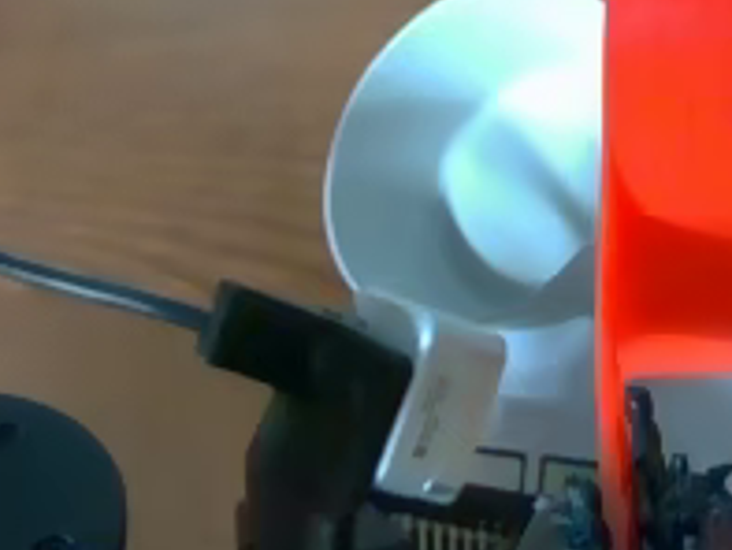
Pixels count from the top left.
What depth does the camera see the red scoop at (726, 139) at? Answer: About 0.099 metres from the camera.
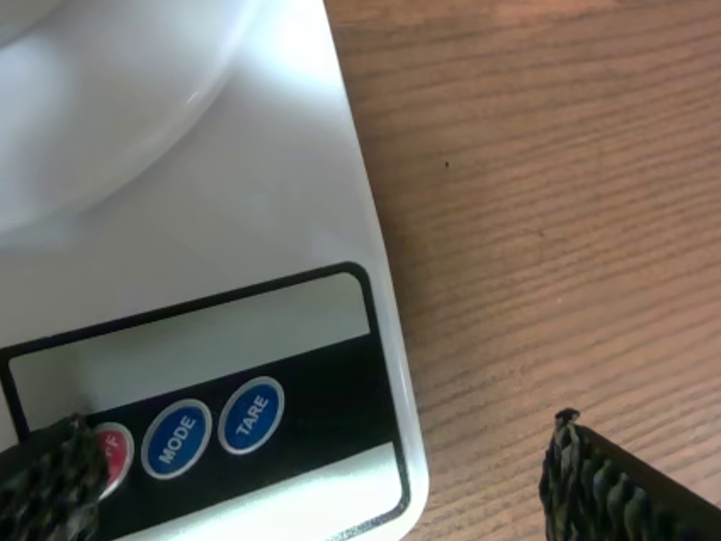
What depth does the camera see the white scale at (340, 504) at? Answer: About 0.112 metres from the camera.
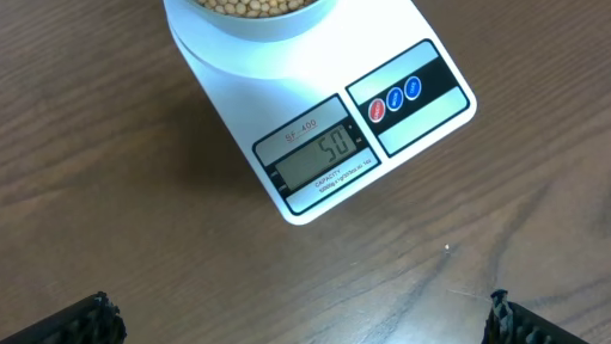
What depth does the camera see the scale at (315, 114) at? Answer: About 0.257 metres from the camera.
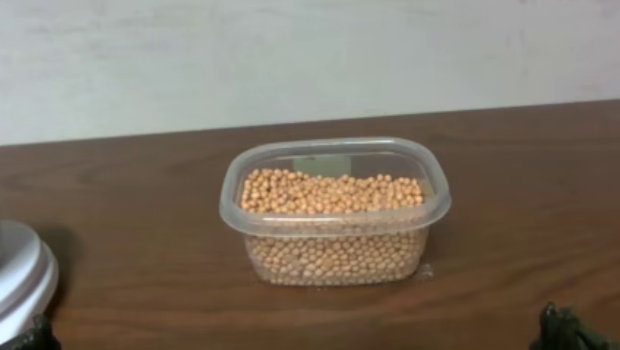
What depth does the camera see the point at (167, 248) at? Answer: About 0.401 metres from the camera.
